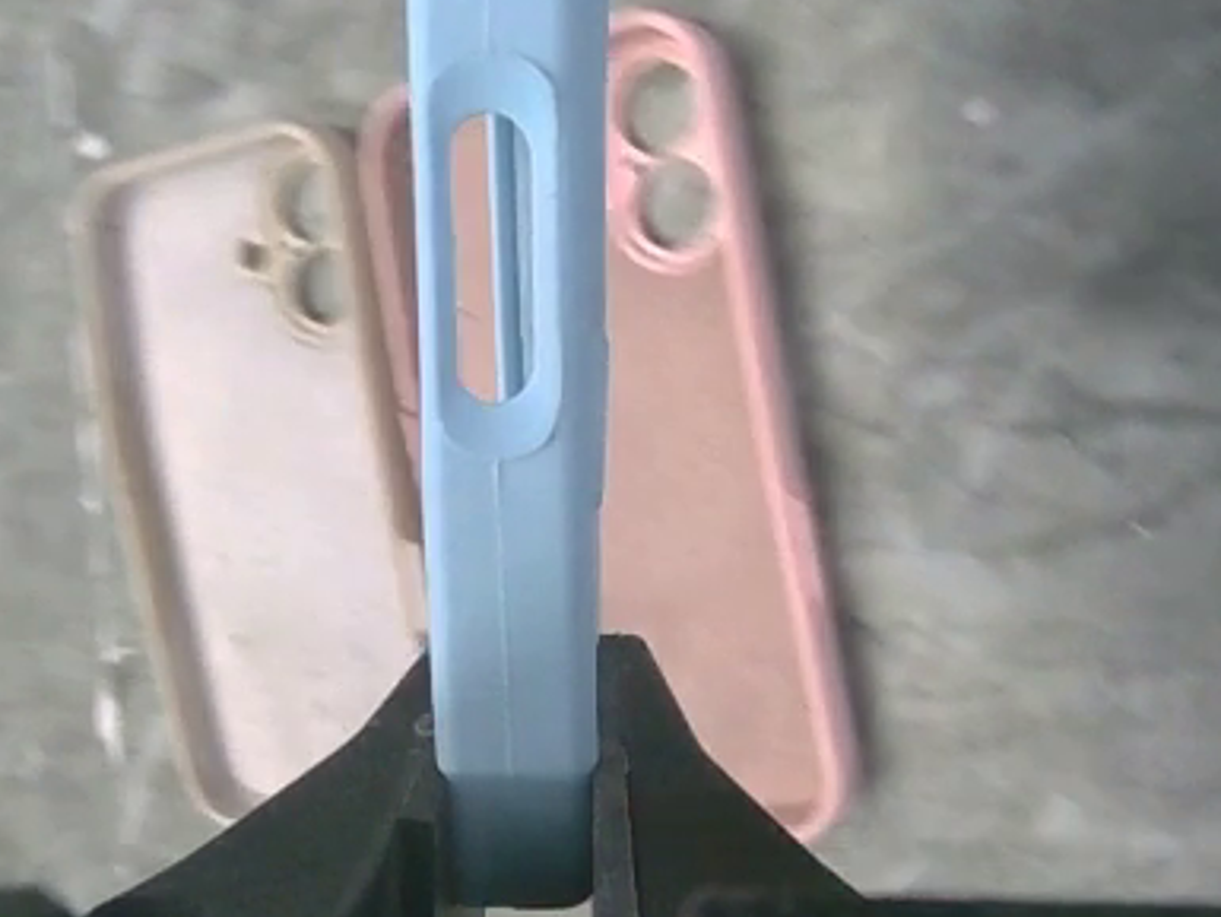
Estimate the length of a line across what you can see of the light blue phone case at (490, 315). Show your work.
Real size ~ 1.2 cm
Edge pixels: (420, 315), (604, 315)
Apparent size = 604 - 420 = 184 px
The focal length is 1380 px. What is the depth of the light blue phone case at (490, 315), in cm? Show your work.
Depth = focal length * real size / apparent size = 1380 * 1.2 / 184 = 9.0 cm
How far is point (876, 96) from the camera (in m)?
0.232
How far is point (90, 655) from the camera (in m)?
0.345
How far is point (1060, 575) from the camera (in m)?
0.231
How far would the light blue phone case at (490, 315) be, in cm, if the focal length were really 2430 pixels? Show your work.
Depth = focal length * real size / apparent size = 2430 * 1.2 / 184 = 15.8 cm
